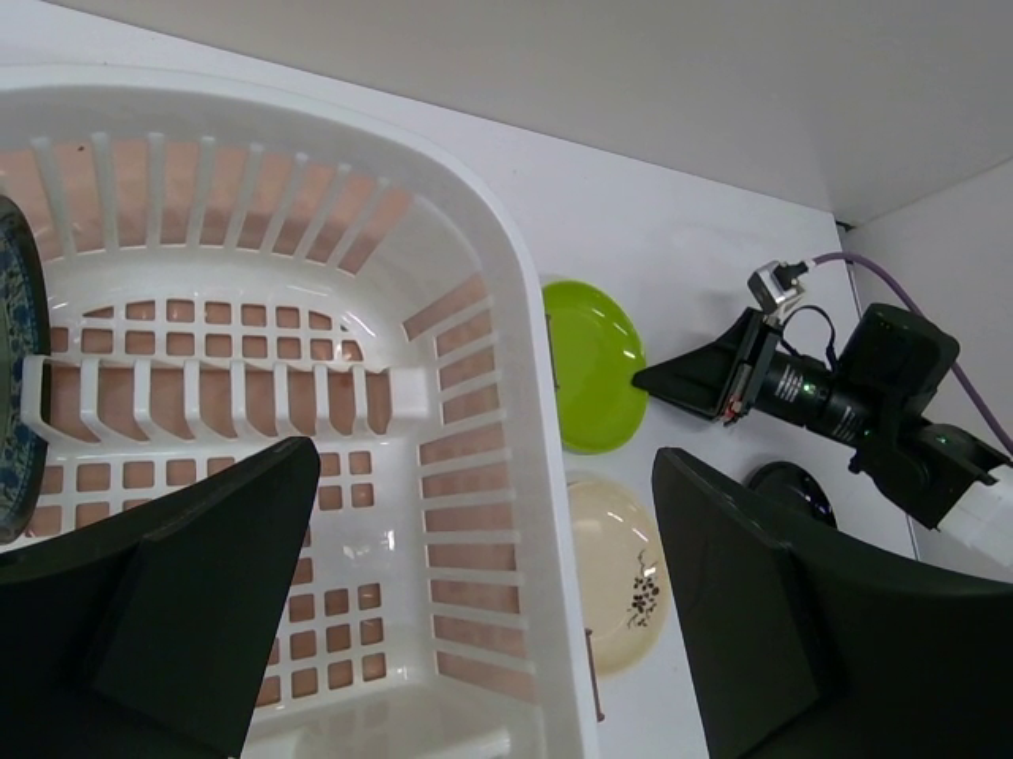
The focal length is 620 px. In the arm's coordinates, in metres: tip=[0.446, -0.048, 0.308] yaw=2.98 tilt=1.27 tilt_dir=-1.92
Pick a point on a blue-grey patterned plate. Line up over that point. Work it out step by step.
Blue-grey patterned plate: at (22, 285)
Spot straight below the gripper: (264, 539)
Offset right in the image: about -0.140 m
Offset up in the image: about 0.116 m
Image right, in the arm's axes = (cos(yaw), sin(yaw)) = (cos(2.98), sin(2.98)) = (-0.987, 0.161)
Image up, in the arm's axes = (-sin(yaw), cos(yaw)) = (-0.161, -0.987)
Move = offset right * image right + offset up * image up = -0.140 * (-0.987, 0.161) + 0.116 * (-0.161, -0.987) = (0.120, -0.137) m
New position = tip + move = (0.446, -0.048) + (0.120, -0.137) = (0.566, -0.185) m
Distance to move = sqrt(0.120^2 + (-0.137)^2) = 0.182 m
Lined up before the move (within 0.02 m)? 0.182 >= 0.02, so no
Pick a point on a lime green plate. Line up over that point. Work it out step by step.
Lime green plate: at (595, 340)
Spot straight below the gripper: (264, 539)
Offset right in the image: about 0.262 m
Offset up in the image: about 0.189 m
Image right, in the arm's axes = (cos(yaw), sin(yaw)) = (cos(2.98), sin(2.98)) = (-0.987, 0.161)
Image up, in the arm's axes = (-sin(yaw), cos(yaw)) = (-0.161, -0.987)
Move = offset right * image right + offset up * image up = 0.262 * (-0.987, 0.161) + 0.189 * (-0.161, -0.987) = (-0.289, -0.144) m
New position = tip + move = (0.446, -0.048) + (-0.289, -0.144) = (0.157, -0.192) m
Distance to move = sqrt((-0.289)^2 + (-0.144)^2) = 0.323 m
Lined up before the move (within 0.02 m)? 0.323 >= 0.02, so no
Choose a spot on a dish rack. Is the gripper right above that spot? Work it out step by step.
Dish rack: at (273, 264)
Spot straight below the gripper: (264, 539)
Offset right in the image: about -0.020 m
Offset up in the image: about 0.173 m
Image right, in the arm's axes = (cos(yaw), sin(yaw)) = (cos(2.98), sin(2.98)) = (-0.987, 0.161)
Image up, in the arm's axes = (-sin(yaw), cos(yaw)) = (-0.161, -0.987)
Move = offset right * image right + offset up * image up = -0.020 * (-0.987, 0.161) + 0.173 * (-0.161, -0.987) = (-0.008, -0.174) m
New position = tip + move = (0.446, -0.048) + (-0.008, -0.174) = (0.438, -0.222) m
Distance to move = sqrt((-0.008)^2 + (-0.174)^2) = 0.174 m
Lined up (within 0.02 m)? 0.174 >= 0.02, so no
